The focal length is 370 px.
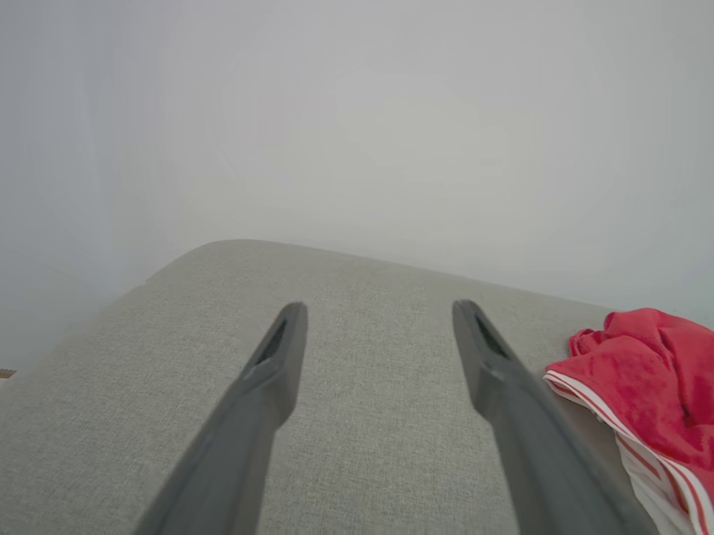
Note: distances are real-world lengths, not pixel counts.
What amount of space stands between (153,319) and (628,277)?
2.470 feet

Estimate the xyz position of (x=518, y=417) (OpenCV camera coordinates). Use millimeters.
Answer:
(29, 27, 65)

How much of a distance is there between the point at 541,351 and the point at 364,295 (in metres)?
0.199

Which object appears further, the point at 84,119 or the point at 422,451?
the point at 84,119

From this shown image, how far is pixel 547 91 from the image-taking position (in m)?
0.521

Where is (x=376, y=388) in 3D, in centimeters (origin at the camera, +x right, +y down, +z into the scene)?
(1.6, 10.0, 30.4)

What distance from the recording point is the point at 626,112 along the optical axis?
0.517 m

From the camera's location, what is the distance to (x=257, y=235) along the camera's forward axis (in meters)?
0.703

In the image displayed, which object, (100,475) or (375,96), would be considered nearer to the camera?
(100,475)

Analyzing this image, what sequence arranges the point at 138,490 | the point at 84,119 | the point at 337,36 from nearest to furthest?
the point at 138,490 < the point at 337,36 < the point at 84,119

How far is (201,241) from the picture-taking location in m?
0.726

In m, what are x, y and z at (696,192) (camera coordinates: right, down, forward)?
(0.567, -0.126, 0.553)

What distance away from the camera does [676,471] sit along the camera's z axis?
0.212 meters

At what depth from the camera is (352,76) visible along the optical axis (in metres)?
0.551

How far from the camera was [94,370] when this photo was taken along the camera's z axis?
0.304 metres

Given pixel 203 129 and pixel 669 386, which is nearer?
pixel 669 386

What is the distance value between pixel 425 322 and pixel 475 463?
0.156m

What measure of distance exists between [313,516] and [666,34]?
28.18 inches

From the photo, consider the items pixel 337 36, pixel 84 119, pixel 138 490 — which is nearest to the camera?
pixel 138 490

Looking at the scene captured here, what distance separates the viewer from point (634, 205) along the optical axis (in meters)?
0.579

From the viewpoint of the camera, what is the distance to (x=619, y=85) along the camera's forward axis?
50.2cm

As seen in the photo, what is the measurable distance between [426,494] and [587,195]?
55.7 centimetres

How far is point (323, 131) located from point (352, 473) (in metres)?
0.506
